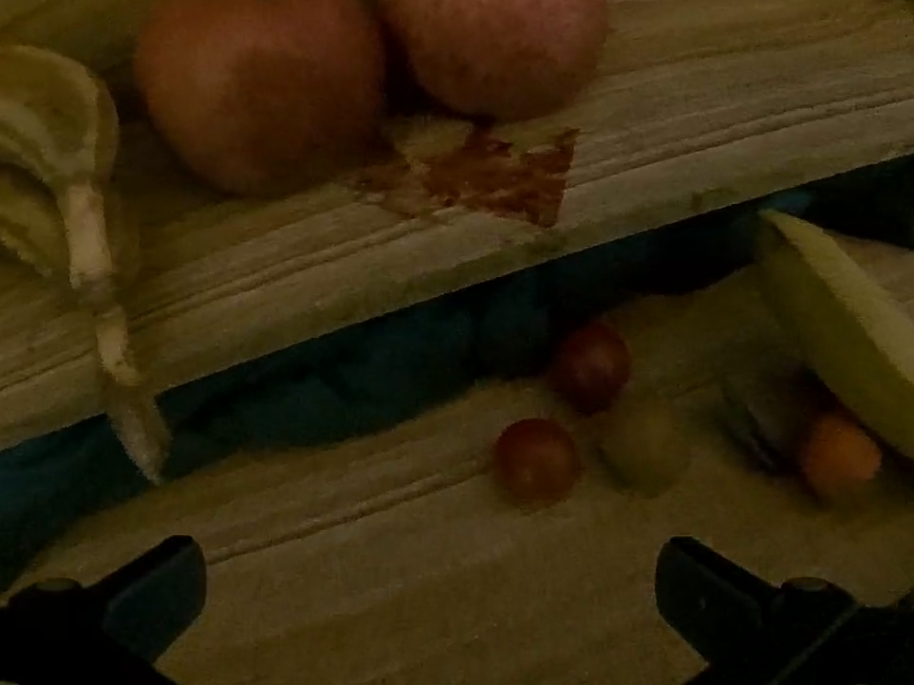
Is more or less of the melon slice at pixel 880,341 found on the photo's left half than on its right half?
less
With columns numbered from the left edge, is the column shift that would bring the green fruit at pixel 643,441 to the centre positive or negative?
negative
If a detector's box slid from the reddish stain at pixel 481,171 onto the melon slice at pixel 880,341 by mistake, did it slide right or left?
right
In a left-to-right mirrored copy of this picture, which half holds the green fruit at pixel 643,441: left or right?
left
